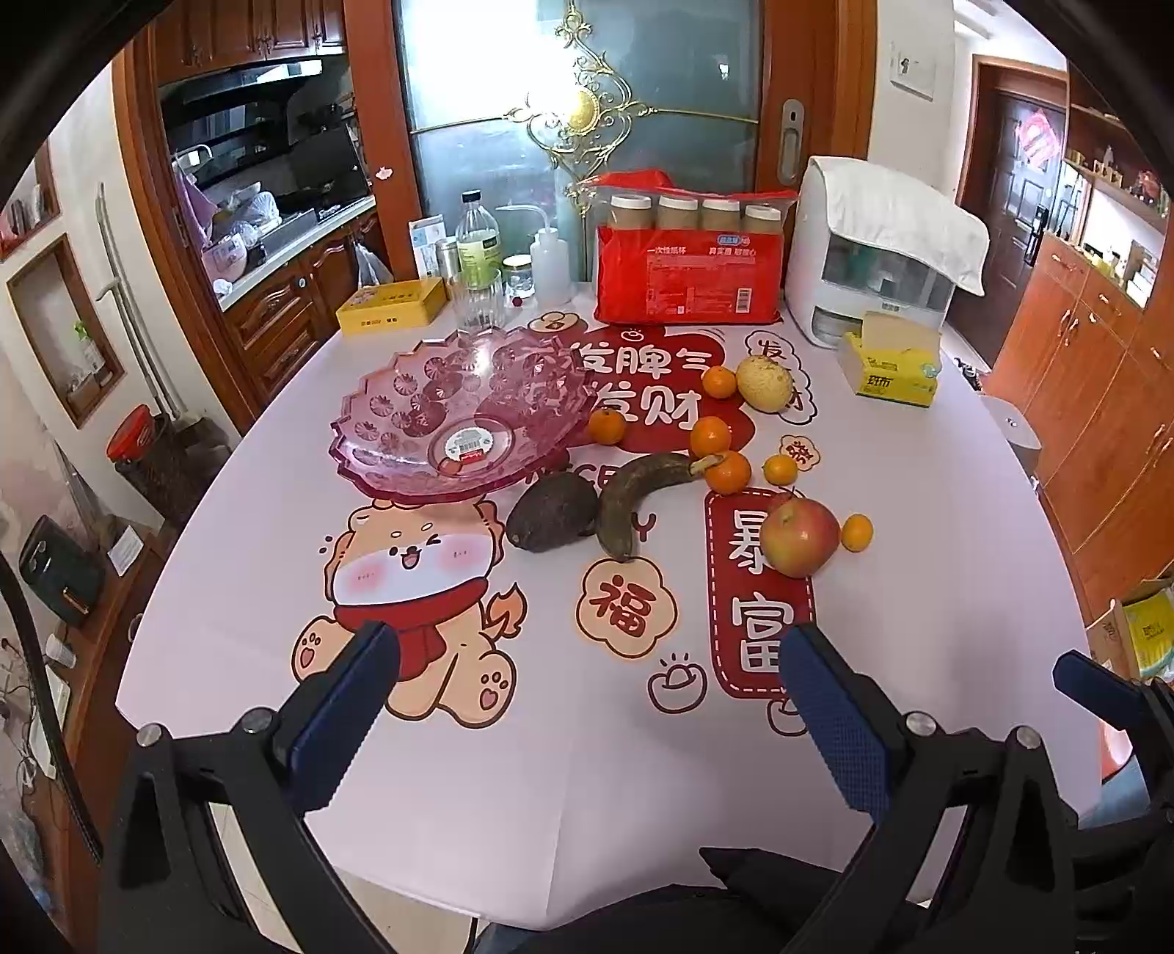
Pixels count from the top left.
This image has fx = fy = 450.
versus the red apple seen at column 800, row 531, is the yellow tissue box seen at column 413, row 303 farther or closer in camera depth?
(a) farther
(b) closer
(a)

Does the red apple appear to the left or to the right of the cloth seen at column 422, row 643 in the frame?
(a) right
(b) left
(a)

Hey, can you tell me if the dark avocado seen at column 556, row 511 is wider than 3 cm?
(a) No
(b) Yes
(b)

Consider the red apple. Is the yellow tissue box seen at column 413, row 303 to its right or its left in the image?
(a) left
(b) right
(a)

